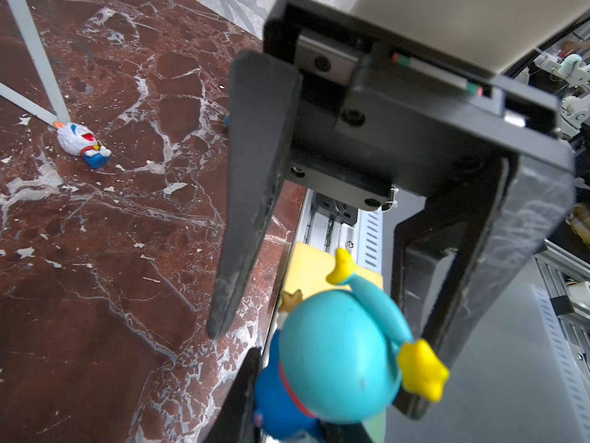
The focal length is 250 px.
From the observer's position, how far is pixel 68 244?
21.7 centimetres

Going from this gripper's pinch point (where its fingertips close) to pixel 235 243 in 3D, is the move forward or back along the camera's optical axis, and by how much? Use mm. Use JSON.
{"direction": "back", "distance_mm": 24}

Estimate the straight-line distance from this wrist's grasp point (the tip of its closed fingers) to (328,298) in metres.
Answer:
0.048

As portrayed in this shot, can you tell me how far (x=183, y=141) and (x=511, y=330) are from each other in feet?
1.814

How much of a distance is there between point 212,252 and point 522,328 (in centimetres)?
49.5

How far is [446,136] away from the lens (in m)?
0.076

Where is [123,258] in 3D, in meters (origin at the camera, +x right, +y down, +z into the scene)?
(-0.161, 0.032, 0.230)

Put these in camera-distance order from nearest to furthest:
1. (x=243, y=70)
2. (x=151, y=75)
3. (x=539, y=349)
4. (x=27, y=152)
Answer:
(x=243, y=70)
(x=27, y=152)
(x=151, y=75)
(x=539, y=349)

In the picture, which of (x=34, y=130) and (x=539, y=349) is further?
(x=539, y=349)

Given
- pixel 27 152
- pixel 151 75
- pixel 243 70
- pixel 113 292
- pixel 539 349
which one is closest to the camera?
pixel 243 70

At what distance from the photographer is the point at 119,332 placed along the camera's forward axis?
0.204m

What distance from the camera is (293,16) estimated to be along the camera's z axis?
0.078m

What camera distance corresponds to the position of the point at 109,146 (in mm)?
275

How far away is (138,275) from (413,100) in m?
0.251

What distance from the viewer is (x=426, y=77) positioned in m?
0.075

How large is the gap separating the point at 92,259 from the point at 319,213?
259 mm

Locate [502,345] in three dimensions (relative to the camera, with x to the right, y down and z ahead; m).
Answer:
(0.305, 0.171, 0.373)

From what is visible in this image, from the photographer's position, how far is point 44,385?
0.173 m

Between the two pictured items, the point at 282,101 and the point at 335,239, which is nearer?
the point at 282,101

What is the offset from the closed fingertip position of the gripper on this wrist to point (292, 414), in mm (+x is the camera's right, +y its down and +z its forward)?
(2, -5, -31)

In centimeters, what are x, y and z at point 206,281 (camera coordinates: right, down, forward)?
(-9.0, 5.7, 25.0)

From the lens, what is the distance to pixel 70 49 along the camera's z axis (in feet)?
1.038

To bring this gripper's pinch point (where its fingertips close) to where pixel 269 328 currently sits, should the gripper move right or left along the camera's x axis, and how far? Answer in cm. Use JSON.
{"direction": "left", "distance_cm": 2.4}

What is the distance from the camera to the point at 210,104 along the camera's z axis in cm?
36.9

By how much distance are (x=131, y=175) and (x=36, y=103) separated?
12.7 centimetres

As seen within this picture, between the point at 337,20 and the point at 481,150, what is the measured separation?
5.7cm

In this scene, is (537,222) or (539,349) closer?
(537,222)
